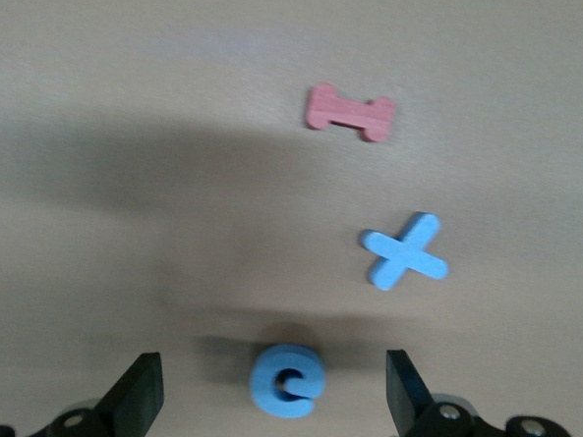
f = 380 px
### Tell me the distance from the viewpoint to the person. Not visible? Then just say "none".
none

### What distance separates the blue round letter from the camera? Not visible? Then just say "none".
16.3 centimetres, roughly.

